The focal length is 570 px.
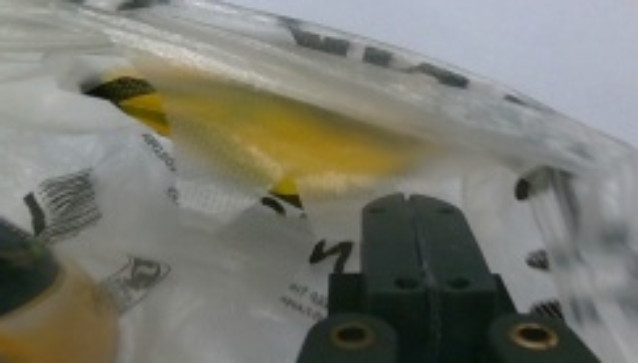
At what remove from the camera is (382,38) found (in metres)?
0.238

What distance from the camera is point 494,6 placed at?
0.240 meters

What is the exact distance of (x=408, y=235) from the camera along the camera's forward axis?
0.309 ft

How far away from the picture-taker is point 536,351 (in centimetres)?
6.5

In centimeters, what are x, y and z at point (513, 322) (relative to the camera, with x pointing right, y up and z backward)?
(2.5, -1.8, -7.1)

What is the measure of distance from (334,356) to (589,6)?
21.9 cm

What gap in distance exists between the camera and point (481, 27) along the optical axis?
0.764 feet

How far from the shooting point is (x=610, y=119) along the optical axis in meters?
0.195

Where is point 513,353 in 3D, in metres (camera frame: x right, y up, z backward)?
(0.023, -0.020, -0.065)

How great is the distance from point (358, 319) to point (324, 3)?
206mm

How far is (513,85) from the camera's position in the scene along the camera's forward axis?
0.691 ft

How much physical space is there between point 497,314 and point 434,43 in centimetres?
17.0

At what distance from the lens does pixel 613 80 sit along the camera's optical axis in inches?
8.11

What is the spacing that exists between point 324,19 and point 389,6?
0.029m

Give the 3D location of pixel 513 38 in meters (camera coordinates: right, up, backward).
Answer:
(0.078, 0.057, -0.227)

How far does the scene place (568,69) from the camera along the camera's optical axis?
0.695 ft
